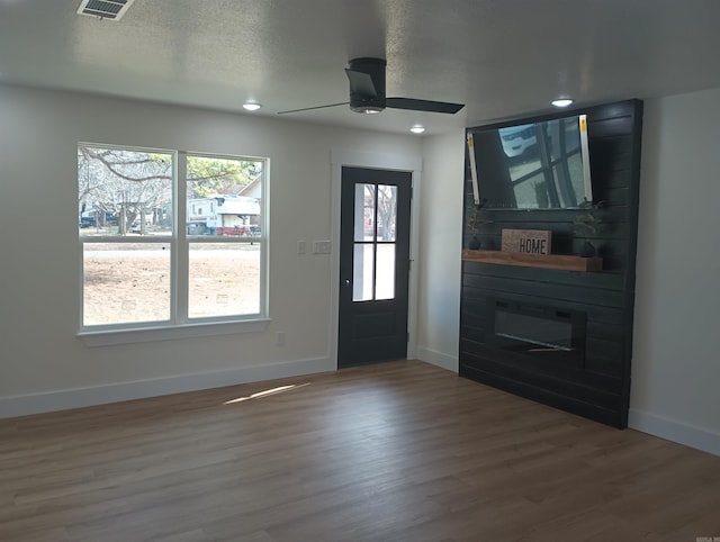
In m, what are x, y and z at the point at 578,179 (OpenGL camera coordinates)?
(1.68, 0.70, -4.51)

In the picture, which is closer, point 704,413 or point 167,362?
point 704,413

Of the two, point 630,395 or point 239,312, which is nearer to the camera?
point 630,395

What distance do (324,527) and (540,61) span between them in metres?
2.78

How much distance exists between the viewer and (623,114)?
4.36 metres

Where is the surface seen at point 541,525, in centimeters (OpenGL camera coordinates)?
(93, -130, -299)

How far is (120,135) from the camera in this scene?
4723mm

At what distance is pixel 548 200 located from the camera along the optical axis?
483 cm

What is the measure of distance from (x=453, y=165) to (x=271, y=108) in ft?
6.72

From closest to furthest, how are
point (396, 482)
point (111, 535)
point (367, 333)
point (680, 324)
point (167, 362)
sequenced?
1. point (111, 535)
2. point (396, 482)
3. point (680, 324)
4. point (167, 362)
5. point (367, 333)

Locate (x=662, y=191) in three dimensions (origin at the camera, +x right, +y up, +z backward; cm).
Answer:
(218, 57, -425)

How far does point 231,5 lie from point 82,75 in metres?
1.92

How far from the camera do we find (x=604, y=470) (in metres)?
3.68

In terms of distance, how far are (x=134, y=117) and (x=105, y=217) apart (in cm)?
85

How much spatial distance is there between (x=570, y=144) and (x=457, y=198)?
65.2 inches

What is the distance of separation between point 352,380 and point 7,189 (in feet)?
10.8

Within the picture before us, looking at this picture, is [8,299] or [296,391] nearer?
[8,299]

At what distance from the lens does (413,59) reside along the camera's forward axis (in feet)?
10.8

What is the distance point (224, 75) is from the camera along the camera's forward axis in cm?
381

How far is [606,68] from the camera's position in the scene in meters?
3.47

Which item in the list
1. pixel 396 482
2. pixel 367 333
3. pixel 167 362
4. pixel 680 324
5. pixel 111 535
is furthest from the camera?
pixel 367 333

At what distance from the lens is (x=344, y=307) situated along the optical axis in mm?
6055

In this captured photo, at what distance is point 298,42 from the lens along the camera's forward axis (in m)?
3.04
